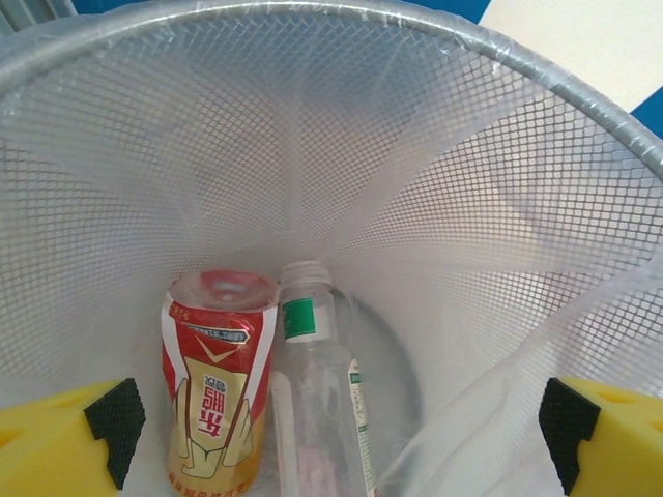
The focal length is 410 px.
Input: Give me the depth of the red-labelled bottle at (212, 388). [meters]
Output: 0.23 meters
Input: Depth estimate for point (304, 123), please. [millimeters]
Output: 182 millimeters
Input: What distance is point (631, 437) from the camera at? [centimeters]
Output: 7 centimeters
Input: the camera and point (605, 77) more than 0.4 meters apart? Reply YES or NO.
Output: NO
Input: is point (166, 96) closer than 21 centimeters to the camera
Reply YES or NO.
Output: YES
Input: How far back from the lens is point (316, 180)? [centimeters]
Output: 22 centimeters
